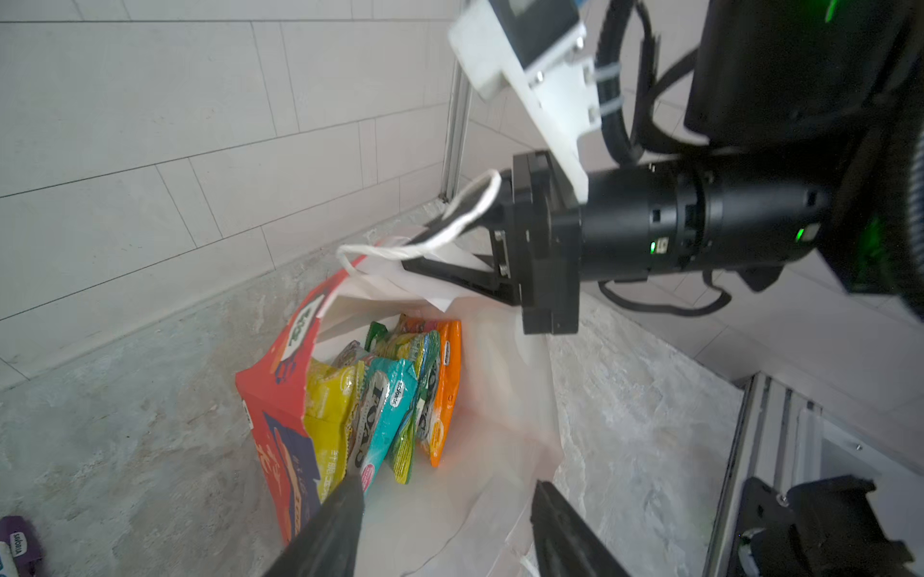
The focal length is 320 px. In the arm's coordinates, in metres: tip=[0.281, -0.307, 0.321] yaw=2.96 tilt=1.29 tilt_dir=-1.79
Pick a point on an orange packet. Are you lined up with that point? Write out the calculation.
Orange packet: at (454, 357)
Spot straight below the gripper: below the picture
Offset right in the picture ~ 0.029 m
Offset up in the picture ~ 0.169 m
Picture right, in the arm's axes = (cos(yaw), sin(yaw)) = (cos(2.96), sin(2.96)) = (-0.984, 0.181)
Picture up, in the arm's axes = (-sin(yaw), cos(yaw)) = (-0.181, -0.984)
Move = offset right * picture right + offset up * picture up = 0.029 * (-0.984, 0.181) + 0.169 * (-0.181, -0.984) = (-0.059, -0.161) m
New position = tip + move = (0.281, -0.307) + (-0.059, -0.161) = (0.222, -0.468) m
Distance to move = sqrt((-0.059)**2 + (-0.161)**2) = 0.171 m
Lined up (within 0.02 m)? 0.171 >= 0.02, so no
